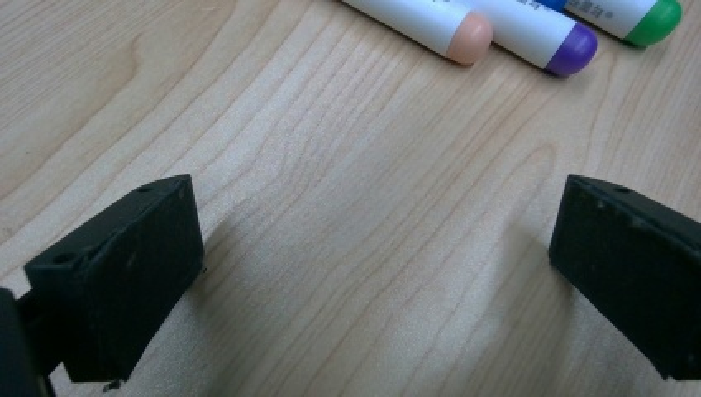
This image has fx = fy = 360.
The distance from the camera to point (273, 60) exceeds that to point (531, 217) by 2.0 cm.
The distance from the camera to point (410, 118) exceeds that to point (534, 333) by 2.4 cm.
The distance from the camera to point (306, 70) exceeds that to point (510, 323) by 2.9 cm.
The depth of point (424, 47) is 12.2 cm.
